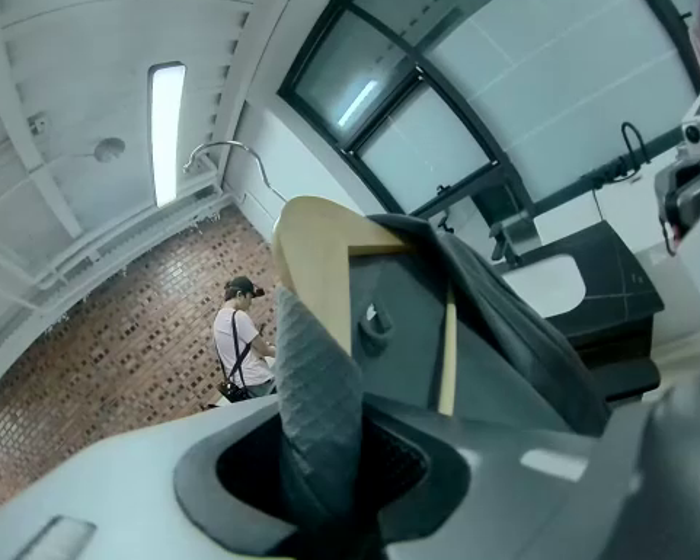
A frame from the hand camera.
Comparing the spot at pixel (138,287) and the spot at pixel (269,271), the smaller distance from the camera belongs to the spot at pixel (138,287).
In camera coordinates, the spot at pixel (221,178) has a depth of 2.20 meters.
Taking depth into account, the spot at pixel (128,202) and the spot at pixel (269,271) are 1.70 meters apart.
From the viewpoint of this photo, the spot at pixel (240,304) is 1.44 meters away.
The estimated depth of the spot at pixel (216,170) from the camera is 1.98 meters.
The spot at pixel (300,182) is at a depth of 1.82 meters.
